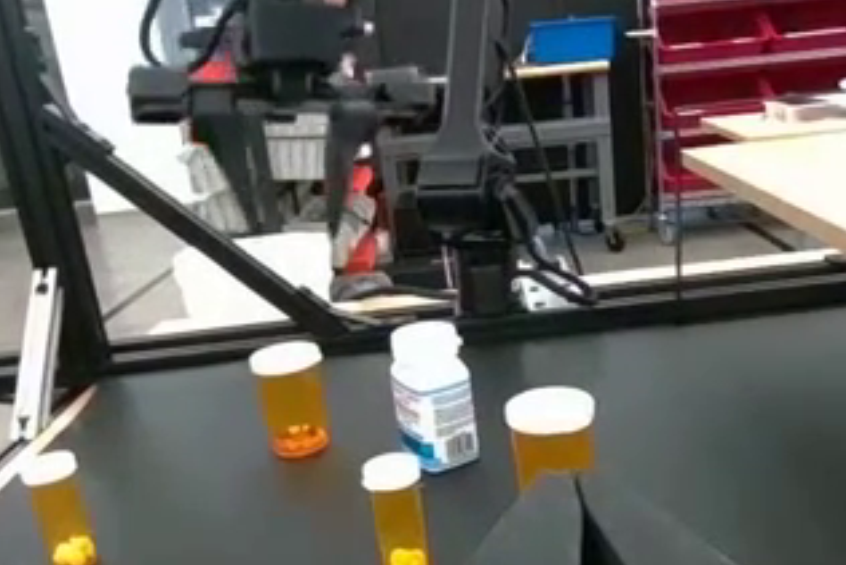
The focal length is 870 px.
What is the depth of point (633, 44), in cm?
440.1
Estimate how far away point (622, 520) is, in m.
0.087
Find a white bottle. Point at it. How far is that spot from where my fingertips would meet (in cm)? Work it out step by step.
Where the fingertips would meet: pixel (570, 502), depth ≈ 10.9 cm
White bottle: pixel (432, 376), depth ≈ 51.2 cm
Ahead = object depth - fingertip depth = 51.2 - 10.9 = 40.3 cm
Right of the fingertips ≈ -4.2 cm
Down from the fingertips ≈ -0.6 cm
Total distance = sqrt(ahead^2 + right^2 + down^2) = sqrt(40.3^2 + (-4.2)^2 + (-0.6)^2) = 40.5 cm
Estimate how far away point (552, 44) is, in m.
4.318
